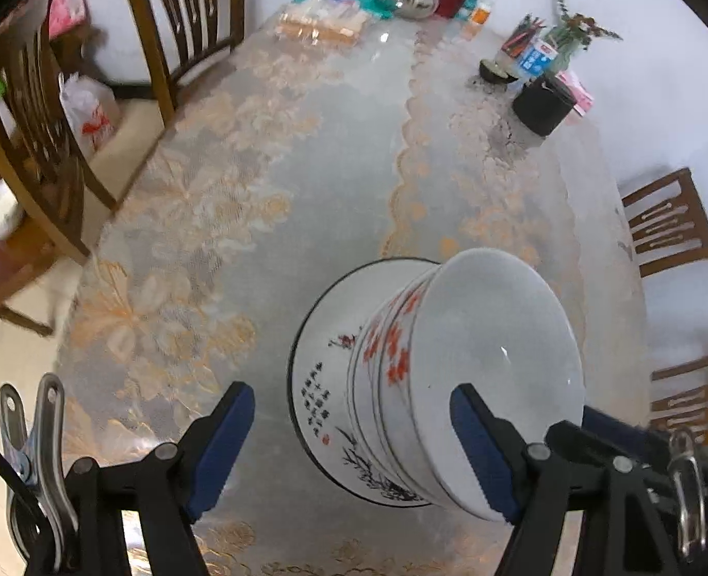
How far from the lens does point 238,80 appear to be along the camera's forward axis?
1.035ft

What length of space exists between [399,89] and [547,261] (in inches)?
12.20

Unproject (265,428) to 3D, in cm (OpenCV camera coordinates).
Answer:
(-6.6, 10.3, 21.0)

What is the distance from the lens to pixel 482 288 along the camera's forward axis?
144 millimetres

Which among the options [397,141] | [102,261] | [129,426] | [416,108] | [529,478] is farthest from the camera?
[416,108]

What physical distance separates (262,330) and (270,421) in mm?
70

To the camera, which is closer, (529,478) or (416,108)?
(529,478)

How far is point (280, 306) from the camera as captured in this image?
0.799 feet

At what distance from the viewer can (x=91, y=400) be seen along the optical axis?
0.571ft

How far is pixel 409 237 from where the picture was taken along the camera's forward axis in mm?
298

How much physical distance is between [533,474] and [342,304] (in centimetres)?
17.4

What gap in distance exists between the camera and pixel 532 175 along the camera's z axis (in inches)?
16.00

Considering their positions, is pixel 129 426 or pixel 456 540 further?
pixel 456 540

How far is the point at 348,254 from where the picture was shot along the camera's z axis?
0.27m

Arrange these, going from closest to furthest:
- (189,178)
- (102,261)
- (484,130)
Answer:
(102,261)
(189,178)
(484,130)

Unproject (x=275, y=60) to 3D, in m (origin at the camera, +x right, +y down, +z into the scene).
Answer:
(-0.107, -0.316, 0.344)

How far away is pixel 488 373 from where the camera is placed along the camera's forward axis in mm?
154

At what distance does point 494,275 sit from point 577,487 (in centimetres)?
10.7

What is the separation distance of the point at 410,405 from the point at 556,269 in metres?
0.36

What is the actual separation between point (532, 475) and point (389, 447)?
0.07m

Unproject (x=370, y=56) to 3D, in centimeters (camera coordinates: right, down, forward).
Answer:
(2.7, -36.8, 40.1)

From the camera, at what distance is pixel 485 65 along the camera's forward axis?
451 millimetres
